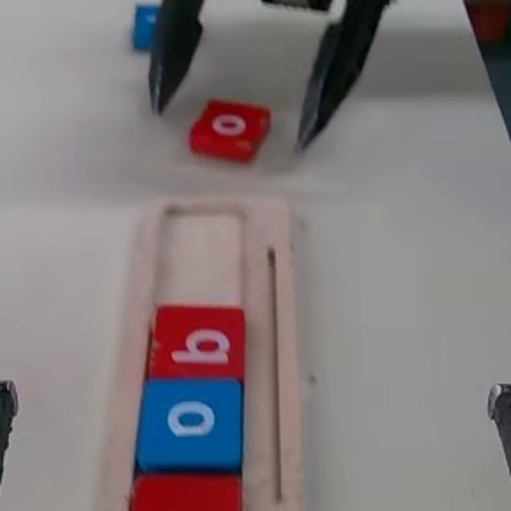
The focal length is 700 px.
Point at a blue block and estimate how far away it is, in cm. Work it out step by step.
Location: (188, 414)
Edge pixels: (140, 425), (241, 425)
Size in pixels = 241 - 140 = 101 px
True size: about 3.0 cm
Distance = focal length * true size / size in pixels = 700 * 3.0 / 101 = 20.8 cm
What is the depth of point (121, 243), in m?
0.267
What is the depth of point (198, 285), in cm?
25.1
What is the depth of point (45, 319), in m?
0.243
